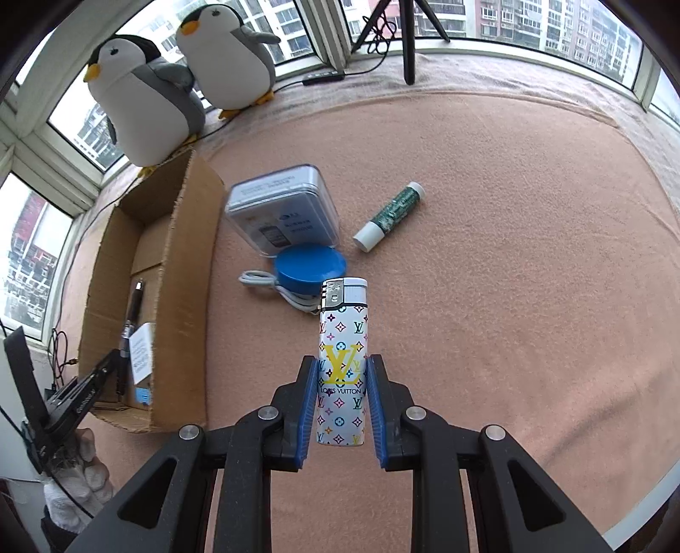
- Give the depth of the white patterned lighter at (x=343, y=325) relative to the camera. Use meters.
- It's about 0.121 m away.
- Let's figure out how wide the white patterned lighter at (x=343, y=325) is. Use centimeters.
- About 2.1 cm across.
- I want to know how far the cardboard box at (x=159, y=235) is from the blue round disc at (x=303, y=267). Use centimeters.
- Roughly 23.1 cm in a straight line.
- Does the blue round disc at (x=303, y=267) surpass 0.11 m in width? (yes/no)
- no
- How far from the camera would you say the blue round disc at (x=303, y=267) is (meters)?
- It's roughly 0.173 m from the lens.
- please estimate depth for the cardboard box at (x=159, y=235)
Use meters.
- It's roughly 0.267 m from the lens.
